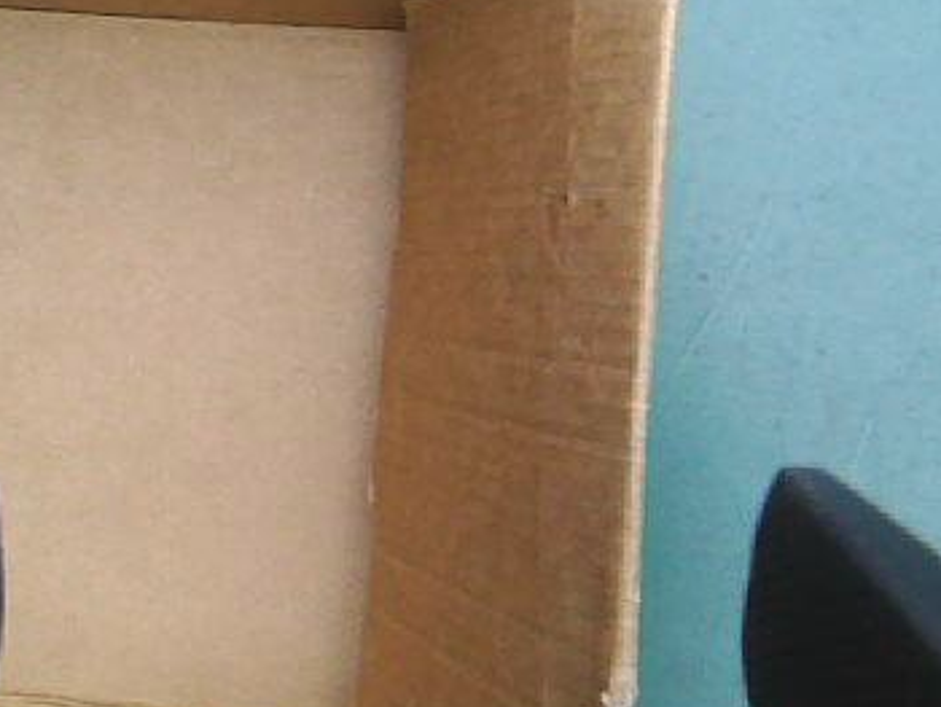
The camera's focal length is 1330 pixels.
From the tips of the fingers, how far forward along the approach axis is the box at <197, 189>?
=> Still 21.2 cm.
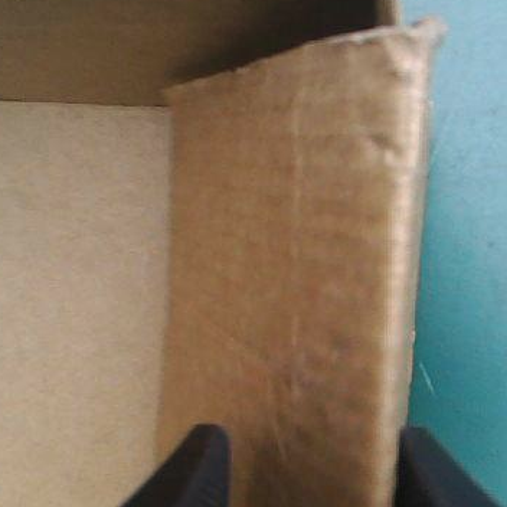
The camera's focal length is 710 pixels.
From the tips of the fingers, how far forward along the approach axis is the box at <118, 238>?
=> Still 10.1 cm.
